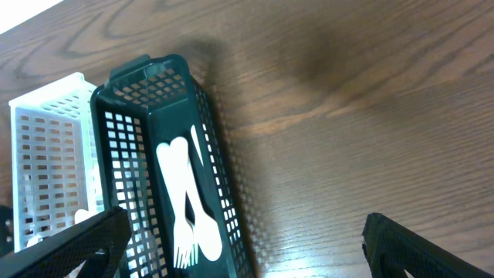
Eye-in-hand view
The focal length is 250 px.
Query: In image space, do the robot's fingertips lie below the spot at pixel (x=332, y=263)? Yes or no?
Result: No.
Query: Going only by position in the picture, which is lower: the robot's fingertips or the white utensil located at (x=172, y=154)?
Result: The robot's fingertips are lower in the picture.
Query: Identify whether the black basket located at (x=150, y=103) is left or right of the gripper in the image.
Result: Hmm, left.
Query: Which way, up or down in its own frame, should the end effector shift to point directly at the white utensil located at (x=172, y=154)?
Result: To aim directly at the white utensil located at (x=172, y=154), the end effector must shift, in its own frame, down.
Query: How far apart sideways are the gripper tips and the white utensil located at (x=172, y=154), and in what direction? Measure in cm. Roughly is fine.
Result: For the white utensil located at (x=172, y=154): 10 cm left.
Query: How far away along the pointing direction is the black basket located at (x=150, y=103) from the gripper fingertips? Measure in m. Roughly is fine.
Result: Around 0.25 m to go.
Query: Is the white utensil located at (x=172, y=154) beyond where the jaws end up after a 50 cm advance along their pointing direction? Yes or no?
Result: No
